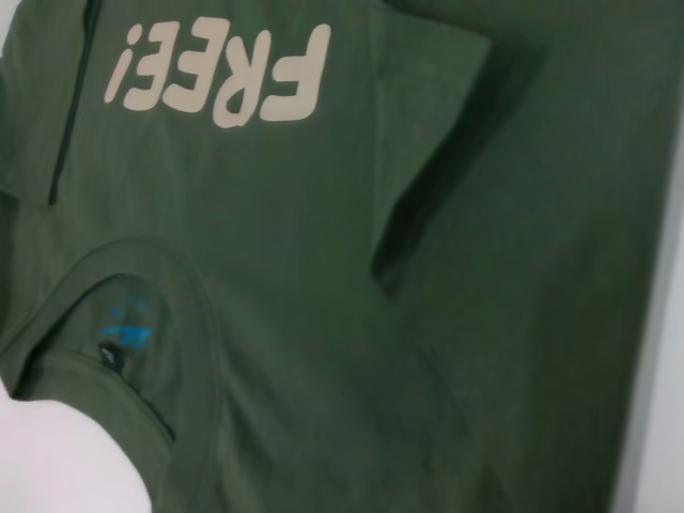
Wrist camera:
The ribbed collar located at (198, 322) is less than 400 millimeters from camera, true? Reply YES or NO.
YES.
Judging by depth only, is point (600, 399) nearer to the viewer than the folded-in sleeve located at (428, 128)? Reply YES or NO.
YES.
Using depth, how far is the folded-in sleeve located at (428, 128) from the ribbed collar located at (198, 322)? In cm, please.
I get 14.3 centimeters.
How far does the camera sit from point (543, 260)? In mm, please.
The depth is 214 millimeters.
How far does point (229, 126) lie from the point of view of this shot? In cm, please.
The camera is 32.5 centimeters from point (229, 126).
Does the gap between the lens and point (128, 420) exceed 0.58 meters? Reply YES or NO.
NO.
